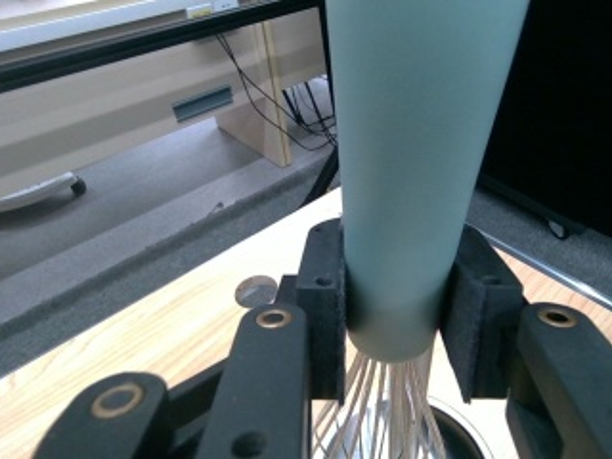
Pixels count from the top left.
**How far off is pixel (x=542, y=148) from whoever took this picture?**
1085 mm.

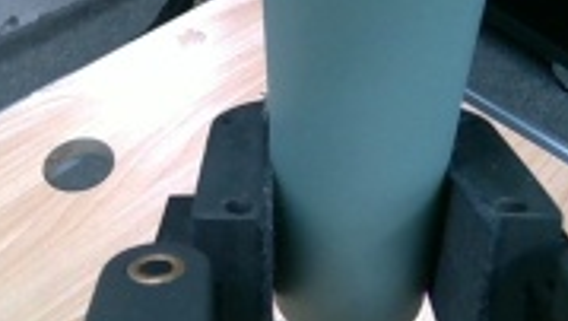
**How far off is pixel (x=388, y=281) from whoever took this picture?**
92 mm.

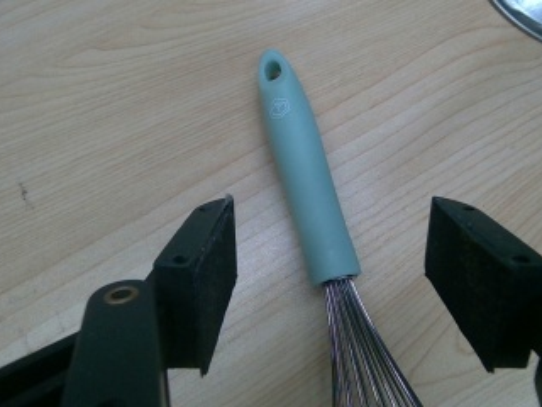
**How far off is pixel (x=464, y=112) from whoever took this picture?**
195 mm.

